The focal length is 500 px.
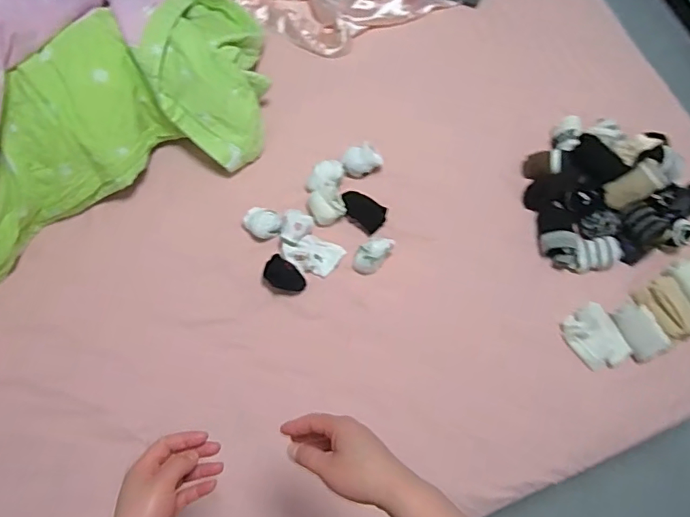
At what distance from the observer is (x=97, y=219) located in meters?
0.965

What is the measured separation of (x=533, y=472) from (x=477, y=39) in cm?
91.3

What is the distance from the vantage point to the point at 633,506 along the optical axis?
4.287 ft

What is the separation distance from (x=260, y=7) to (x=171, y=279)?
642 mm

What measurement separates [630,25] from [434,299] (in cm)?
181.9

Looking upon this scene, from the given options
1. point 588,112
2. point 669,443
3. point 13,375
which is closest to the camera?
point 13,375

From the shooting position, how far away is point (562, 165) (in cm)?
99.9

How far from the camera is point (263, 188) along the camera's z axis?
99.4 centimetres

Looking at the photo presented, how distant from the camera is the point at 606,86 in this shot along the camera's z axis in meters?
1.099

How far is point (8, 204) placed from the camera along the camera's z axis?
832mm

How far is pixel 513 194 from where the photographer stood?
1.022 m

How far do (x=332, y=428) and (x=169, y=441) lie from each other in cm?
17.3

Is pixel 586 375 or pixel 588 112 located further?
pixel 588 112

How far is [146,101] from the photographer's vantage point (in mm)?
921

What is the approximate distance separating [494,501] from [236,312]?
55.0 centimetres

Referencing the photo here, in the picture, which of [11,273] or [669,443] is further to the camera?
[669,443]

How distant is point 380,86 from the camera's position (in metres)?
1.102

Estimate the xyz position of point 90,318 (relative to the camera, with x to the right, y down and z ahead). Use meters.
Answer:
(-0.479, 0.112, 0.933)

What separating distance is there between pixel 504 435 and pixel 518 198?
450 millimetres

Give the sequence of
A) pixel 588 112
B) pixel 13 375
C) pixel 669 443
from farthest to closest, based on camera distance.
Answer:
pixel 669 443
pixel 588 112
pixel 13 375

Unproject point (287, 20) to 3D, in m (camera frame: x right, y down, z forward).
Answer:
(-0.128, -0.526, 1.097)

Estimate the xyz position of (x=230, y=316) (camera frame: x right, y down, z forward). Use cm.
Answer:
(-21.4, 10.8, 93.3)
